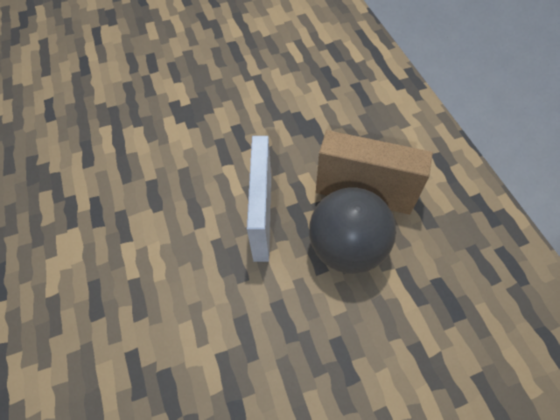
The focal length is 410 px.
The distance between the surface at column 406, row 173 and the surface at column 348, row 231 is 0.07 metres.
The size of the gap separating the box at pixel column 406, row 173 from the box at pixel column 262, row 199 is 0.04 metres.
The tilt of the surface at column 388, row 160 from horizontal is 0 degrees.
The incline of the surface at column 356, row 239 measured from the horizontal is 37 degrees.
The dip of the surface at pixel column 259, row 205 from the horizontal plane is 0 degrees.
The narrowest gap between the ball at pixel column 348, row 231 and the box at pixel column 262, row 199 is 0.03 metres.
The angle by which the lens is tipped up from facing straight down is 30 degrees.
